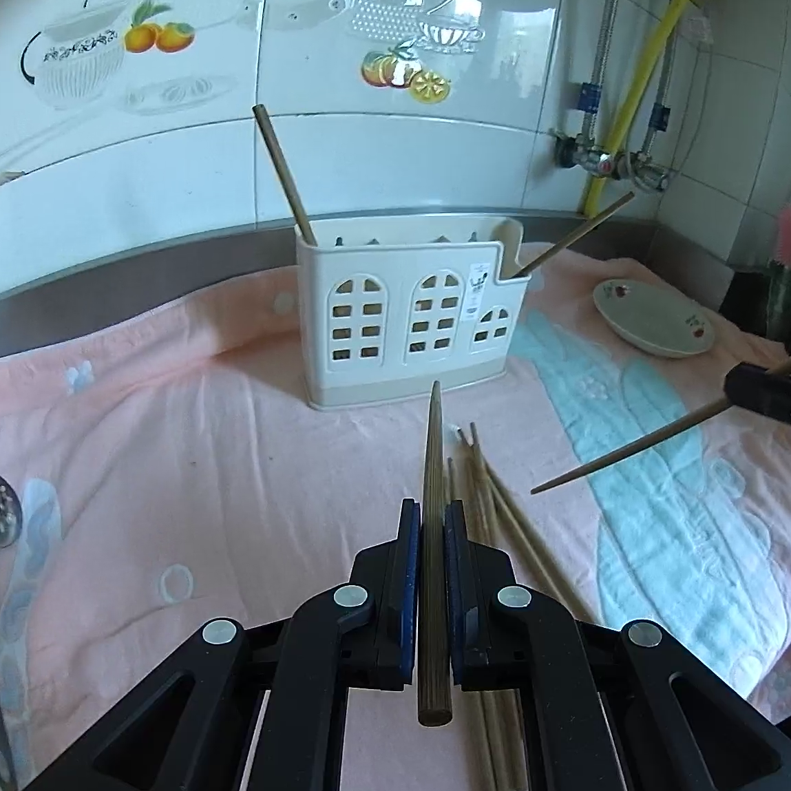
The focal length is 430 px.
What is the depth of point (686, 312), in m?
0.544
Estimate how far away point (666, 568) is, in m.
0.266
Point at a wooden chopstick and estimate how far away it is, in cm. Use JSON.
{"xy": [433, 442], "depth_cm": 15.8}
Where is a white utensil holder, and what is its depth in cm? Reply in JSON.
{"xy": [409, 318], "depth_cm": 31.6}
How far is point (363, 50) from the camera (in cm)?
29.2
